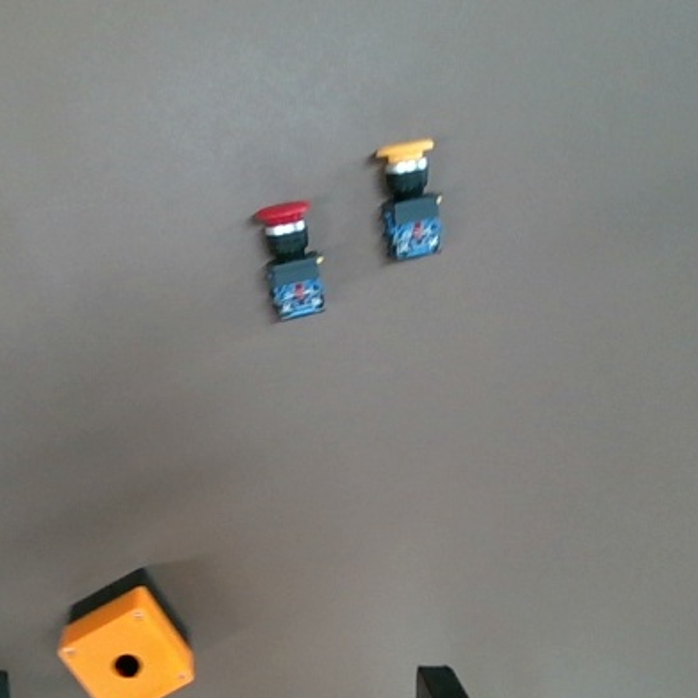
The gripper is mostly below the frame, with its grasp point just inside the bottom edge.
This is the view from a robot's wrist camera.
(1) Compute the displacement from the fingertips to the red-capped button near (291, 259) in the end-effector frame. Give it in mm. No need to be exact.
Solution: 37 to the right, 142 up, 339 forward
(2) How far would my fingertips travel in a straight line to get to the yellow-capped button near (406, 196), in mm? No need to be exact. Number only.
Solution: 407
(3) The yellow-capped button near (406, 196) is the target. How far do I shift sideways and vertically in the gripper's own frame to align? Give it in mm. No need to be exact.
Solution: 118 to the right, 186 up
